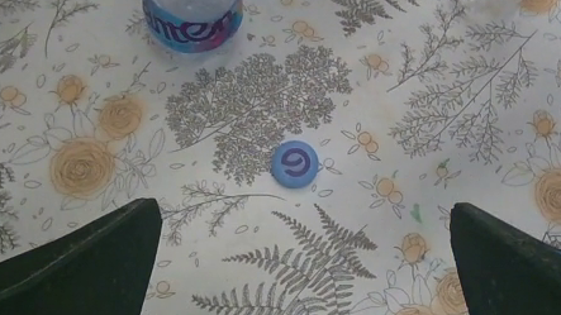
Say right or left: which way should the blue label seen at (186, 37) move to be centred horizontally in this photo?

right

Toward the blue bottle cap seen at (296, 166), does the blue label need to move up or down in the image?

down

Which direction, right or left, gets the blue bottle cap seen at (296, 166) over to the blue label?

left

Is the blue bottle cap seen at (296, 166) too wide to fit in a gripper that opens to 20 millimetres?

yes

